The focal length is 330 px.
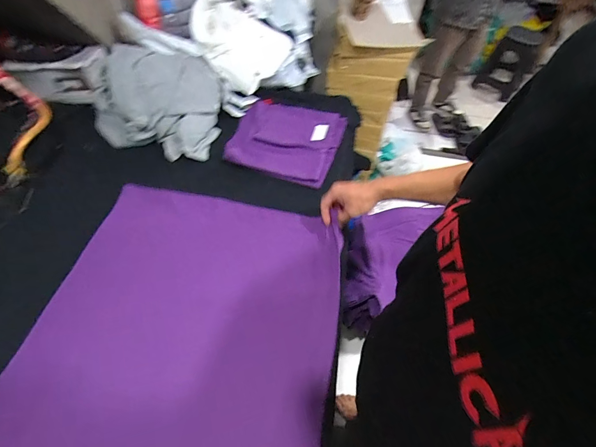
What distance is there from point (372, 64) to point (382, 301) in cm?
99.8

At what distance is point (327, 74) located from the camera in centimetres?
143.6

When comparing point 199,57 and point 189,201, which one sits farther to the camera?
point 199,57

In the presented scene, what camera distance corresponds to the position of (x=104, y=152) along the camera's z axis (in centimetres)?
84.6

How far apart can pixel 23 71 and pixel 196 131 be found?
1.497ft

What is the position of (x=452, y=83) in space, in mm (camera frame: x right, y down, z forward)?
(1068, -964, 2261)

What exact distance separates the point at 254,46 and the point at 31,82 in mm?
600

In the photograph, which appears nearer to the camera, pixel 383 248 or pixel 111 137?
pixel 111 137

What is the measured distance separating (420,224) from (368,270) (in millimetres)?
237

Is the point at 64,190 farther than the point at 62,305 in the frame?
Yes

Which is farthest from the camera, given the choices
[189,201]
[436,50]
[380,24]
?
[436,50]

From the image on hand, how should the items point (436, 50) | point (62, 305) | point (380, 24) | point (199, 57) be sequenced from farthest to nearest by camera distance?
point (436, 50)
point (380, 24)
point (199, 57)
point (62, 305)

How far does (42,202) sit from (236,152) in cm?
47.4

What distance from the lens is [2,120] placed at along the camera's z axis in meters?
0.884

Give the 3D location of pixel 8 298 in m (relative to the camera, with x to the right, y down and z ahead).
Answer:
(-0.676, 0.176, 0.767)

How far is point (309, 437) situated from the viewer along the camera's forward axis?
52.9 cm

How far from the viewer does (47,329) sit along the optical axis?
550 mm

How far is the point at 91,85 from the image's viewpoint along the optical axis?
0.903 m

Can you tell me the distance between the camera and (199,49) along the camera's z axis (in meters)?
0.939

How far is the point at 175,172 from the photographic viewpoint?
86.0 centimetres

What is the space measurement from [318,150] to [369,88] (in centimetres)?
76.0

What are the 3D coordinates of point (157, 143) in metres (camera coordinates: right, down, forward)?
(-0.367, -0.209, 0.860)

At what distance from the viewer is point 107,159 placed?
851mm
